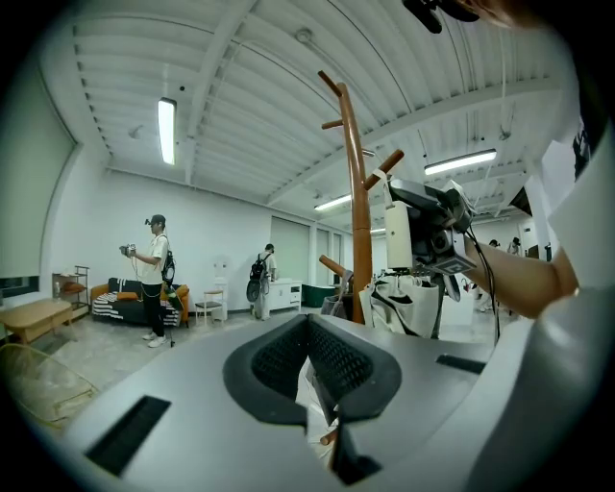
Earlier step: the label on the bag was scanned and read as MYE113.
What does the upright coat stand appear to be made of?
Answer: It looks like it is made of reddish-brown wood.
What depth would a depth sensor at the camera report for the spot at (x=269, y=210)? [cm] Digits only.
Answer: 489
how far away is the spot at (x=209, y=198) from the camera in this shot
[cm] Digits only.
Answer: 355
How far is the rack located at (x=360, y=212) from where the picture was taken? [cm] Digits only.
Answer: 27
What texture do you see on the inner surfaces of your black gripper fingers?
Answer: They have a fine, bumpy grid-like texture.
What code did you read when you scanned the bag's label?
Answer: MYE113
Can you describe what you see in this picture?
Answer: Beyond my gripper there is a large white room with a coat stand holding bags, an arm with a handheld device close by on the right, and people standing in the background near furniture.
